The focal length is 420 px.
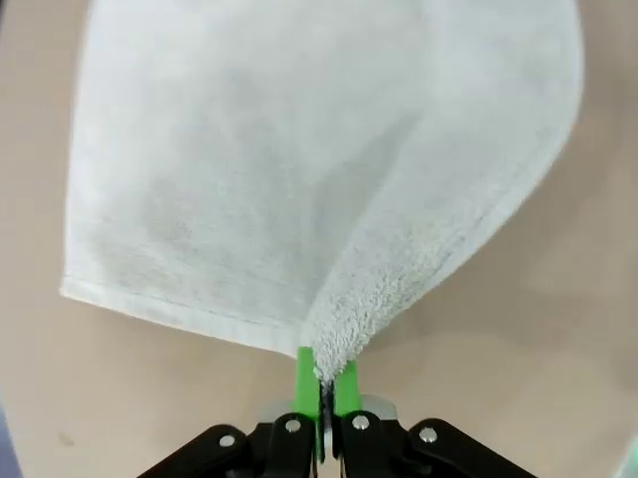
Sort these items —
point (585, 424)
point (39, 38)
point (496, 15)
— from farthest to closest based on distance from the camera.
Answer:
point (39, 38), point (585, 424), point (496, 15)

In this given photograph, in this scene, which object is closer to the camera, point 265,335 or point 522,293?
point 522,293

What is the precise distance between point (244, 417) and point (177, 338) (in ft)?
0.245

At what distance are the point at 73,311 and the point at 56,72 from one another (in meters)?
0.192

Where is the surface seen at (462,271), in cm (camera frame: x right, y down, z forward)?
(8.6, 1.9, 24.1)

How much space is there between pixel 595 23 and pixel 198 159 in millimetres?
272

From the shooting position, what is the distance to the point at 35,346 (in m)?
0.312

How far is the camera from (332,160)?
24.4 cm

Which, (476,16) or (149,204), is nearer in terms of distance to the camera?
(476,16)

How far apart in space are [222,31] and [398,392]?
26.1cm

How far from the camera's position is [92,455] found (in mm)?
323

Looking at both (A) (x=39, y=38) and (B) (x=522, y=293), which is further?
(A) (x=39, y=38)

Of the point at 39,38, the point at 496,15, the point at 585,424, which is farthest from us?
the point at 39,38

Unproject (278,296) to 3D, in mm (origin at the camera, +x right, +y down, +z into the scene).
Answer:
(-26, 36, 263)

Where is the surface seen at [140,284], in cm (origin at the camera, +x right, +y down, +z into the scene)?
(-12.7, 3.1, 27.9)

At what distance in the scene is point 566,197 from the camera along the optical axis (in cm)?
22.4

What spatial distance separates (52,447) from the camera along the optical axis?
0.334 m

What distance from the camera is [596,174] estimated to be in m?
0.218

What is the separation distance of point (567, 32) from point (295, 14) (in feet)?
0.555

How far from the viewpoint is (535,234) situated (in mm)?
231

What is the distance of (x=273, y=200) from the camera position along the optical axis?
25.4 centimetres

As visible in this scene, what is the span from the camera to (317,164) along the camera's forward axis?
0.807 ft

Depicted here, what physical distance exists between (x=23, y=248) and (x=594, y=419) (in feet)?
1.552
